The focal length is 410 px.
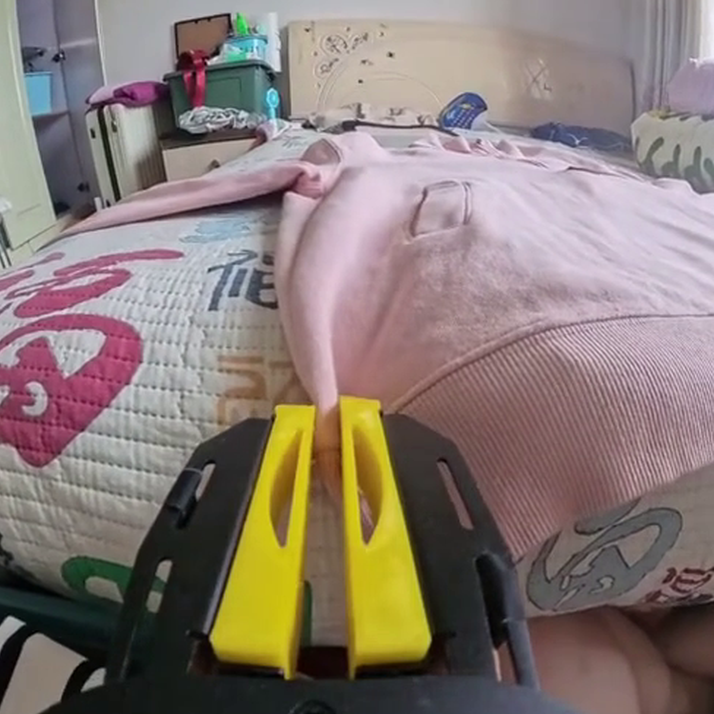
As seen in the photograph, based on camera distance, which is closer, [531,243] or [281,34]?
[531,243]

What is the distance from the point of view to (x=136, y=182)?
77.44 inches

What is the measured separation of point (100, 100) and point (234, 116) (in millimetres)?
805

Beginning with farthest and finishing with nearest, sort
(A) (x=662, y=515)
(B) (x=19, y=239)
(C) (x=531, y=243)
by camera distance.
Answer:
(B) (x=19, y=239)
(C) (x=531, y=243)
(A) (x=662, y=515)

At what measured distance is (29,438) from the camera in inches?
6.78

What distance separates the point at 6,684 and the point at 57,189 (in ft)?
10.614

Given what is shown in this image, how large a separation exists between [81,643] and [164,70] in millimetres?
2808

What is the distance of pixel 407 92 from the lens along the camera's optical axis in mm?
2063

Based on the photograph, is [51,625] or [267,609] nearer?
[267,609]

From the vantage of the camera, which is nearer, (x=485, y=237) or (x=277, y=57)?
(x=485, y=237)

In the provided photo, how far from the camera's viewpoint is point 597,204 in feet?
1.193

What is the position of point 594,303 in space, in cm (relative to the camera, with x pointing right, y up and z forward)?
(11.9, 2.9, 18.7)

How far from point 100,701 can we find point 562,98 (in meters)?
2.867

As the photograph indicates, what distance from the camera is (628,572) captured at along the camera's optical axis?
201mm

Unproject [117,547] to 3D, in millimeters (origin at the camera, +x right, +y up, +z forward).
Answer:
(-123, -96, 172)

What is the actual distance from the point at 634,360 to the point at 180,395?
0.703ft

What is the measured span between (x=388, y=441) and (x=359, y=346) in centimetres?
9.7

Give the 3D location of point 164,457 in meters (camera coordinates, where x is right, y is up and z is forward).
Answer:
(-0.094, -0.048, 0.181)

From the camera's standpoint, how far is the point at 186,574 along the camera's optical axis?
6.6 centimetres

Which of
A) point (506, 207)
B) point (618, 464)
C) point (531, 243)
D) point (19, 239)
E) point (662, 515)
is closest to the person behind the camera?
point (618, 464)

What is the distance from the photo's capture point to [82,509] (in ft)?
0.562

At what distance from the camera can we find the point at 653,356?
0.160 m

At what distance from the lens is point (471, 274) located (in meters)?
0.208
